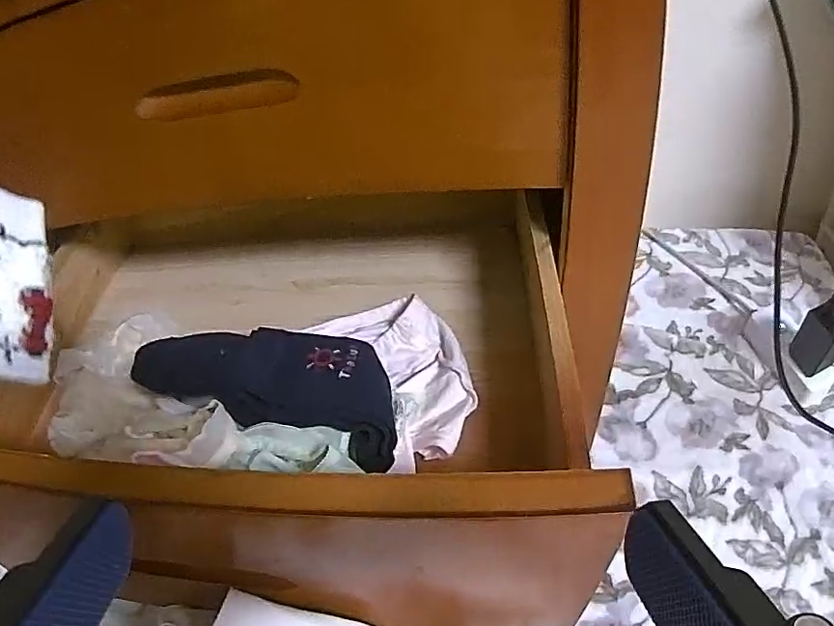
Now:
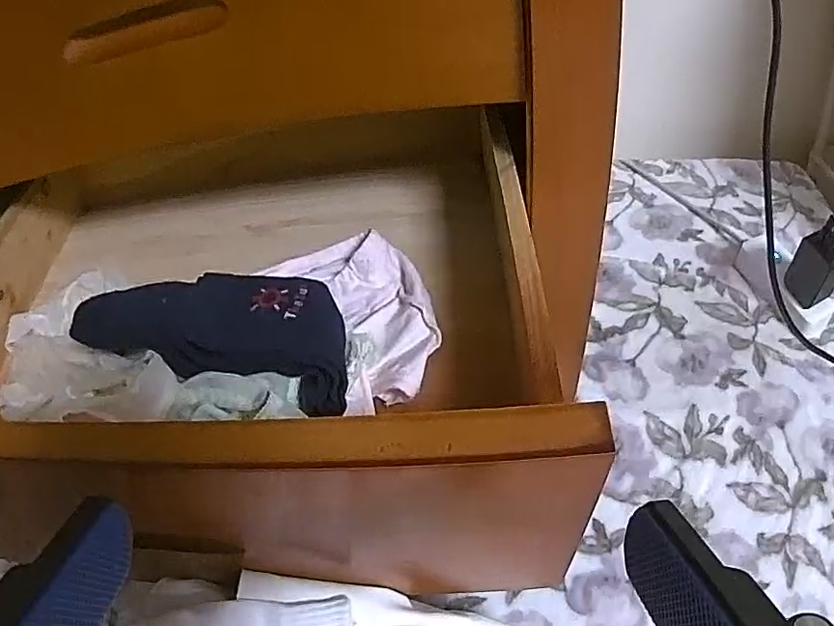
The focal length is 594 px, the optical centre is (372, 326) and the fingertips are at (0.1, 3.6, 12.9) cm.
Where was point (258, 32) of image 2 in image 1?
[325, 108]
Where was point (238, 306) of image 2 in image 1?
[293, 362]
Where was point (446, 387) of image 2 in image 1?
[480, 446]
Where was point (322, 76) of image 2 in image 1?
[384, 154]
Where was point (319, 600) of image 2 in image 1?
out of view
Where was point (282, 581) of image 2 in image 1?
[313, 618]
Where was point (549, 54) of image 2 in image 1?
[591, 146]
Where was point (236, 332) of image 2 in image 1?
[292, 387]
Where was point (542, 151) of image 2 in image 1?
[576, 234]
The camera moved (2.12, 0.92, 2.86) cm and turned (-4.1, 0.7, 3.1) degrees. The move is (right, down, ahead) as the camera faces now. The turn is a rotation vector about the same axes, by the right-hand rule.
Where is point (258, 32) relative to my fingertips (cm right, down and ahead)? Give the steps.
In image 1: (325, 108)
Lens distortion: too large to triangulate
Depth by eye ~ 26.4 cm
Right of the camera ~ -5.6 cm
Down from the camera ~ -14.5 cm
Offset = (right, down, depth) - fingertips = (-5.6, -14.5, 26.4) - (0.1, 3.6, 12.9) = (-5.7, -18.1, 13.5) cm
Between the fingers? no
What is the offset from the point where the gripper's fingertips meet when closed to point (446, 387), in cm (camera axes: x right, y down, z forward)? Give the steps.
In image 1: (480, 446)
Lens distortion: too large to triangulate
Depth by eye ~ 30.2 cm
Right of the camera = (x - centre x) * depth / focal length = (446 - 372) * 30.2 / 594 = 3.8 cm
Down from the camera = (y - centre y) * depth / focal length = (387 - 326) * 30.2 / 594 = 3.1 cm
Offset = (right, down, depth) - fingertips = (3.8, 3.1, 30.2) - (0.1, 3.6, 12.9) = (3.7, -0.5, 17.3) cm
Between the fingers? no
